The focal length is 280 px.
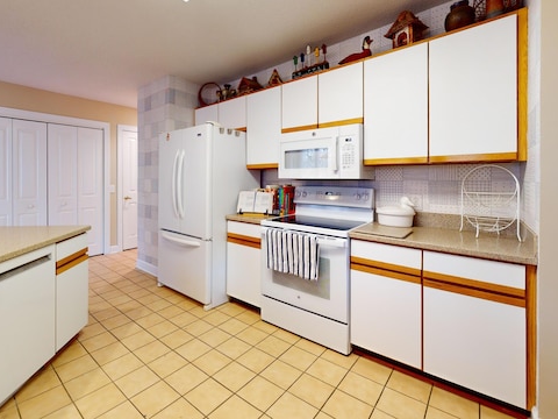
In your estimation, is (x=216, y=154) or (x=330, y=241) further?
(x=216, y=154)

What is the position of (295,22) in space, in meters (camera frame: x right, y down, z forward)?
(0.12, -1.51, 2.31)

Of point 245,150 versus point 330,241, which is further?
point 245,150

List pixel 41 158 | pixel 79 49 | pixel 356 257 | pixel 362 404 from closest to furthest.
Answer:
pixel 362 404, pixel 356 257, pixel 79 49, pixel 41 158

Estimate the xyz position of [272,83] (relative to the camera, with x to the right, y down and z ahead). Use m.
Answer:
(-0.09, -1.28, 2.87)

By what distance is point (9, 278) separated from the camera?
4.19 ft

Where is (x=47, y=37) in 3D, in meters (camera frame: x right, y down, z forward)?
(-2.08, -1.53, 2.27)

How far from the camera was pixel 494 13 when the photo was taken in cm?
180

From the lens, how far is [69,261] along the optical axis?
1.78m

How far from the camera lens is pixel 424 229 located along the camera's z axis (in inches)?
85.8

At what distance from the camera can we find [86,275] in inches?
79.5

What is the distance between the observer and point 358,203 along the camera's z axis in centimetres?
243

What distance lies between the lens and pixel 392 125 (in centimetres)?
208

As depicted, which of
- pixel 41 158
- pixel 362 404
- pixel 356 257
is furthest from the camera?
pixel 41 158

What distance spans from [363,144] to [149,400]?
2165mm

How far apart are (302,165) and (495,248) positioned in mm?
1378

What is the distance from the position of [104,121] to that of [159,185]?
2.30m

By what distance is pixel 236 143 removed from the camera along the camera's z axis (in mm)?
2824

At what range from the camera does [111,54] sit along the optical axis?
8.69 feet

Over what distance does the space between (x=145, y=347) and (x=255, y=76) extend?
9.78 feet

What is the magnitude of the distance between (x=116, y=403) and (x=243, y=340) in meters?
0.93

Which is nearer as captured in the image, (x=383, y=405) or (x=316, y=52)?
(x=383, y=405)

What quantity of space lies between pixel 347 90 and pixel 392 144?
1.85 ft
